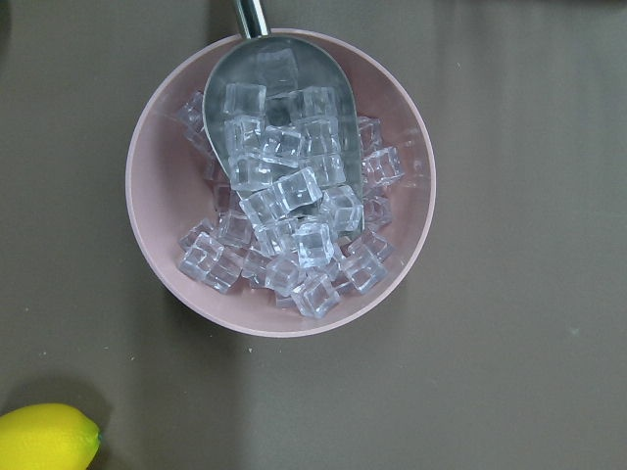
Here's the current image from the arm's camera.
Nearer to camera: the surface at [310, 245], or the surface at [378, 407]?
A: the surface at [310, 245]
B: the surface at [378, 407]
Answer:
A
What's the z-distance of the pink ice bowl located at [279, 182] from the camera?
A: 49.2 cm
B: 29.7 cm
Answer:
B
Estimate depth: the surface at [32, 383].
A: 37.6 cm
B: 21.8 cm
Answer:
A
What's the distance from my viewpoint to the surface at [58, 172]?
A: 76.8 cm
B: 18.9 cm
C: 38.1 cm
D: 155.1 cm
Answer:
C
Estimate depth: the surface at [316, 291].
A: 132.1 cm
B: 81.3 cm
C: 30.8 cm
D: 50.0 cm
Answer:
C
